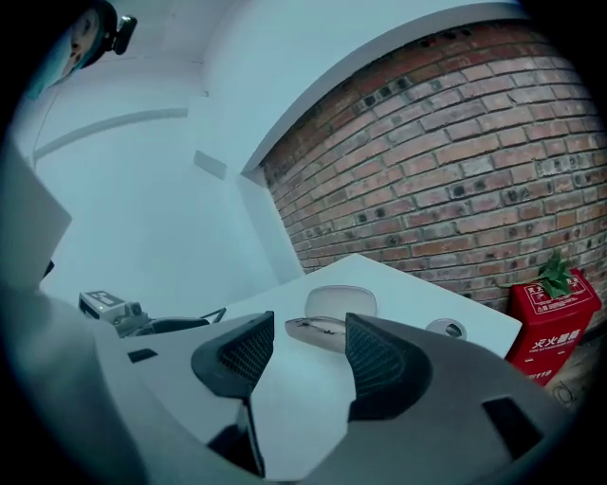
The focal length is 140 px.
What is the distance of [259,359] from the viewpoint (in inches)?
2.83

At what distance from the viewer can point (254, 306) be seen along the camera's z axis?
1.704 feet

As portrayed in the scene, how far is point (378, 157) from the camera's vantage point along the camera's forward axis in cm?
44.5

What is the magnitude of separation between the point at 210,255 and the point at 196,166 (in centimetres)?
58.7

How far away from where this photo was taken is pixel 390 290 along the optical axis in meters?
0.307

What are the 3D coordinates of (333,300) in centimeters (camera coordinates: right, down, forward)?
(6.1, 12.5, 28.6)

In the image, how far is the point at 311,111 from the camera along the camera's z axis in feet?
1.722

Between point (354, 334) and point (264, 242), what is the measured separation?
814mm

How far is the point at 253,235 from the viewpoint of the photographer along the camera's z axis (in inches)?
32.46

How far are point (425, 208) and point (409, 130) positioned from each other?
0.900 feet

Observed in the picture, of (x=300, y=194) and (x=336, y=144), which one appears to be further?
(x=300, y=194)

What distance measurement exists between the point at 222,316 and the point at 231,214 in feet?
1.942

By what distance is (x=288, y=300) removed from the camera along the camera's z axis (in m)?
0.469

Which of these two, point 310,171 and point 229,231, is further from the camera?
point 229,231

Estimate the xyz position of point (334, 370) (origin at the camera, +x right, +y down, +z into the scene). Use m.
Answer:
(0.046, 0.201, 0.175)

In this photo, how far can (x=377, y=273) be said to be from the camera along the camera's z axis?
1.335 feet

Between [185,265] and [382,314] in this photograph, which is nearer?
[382,314]
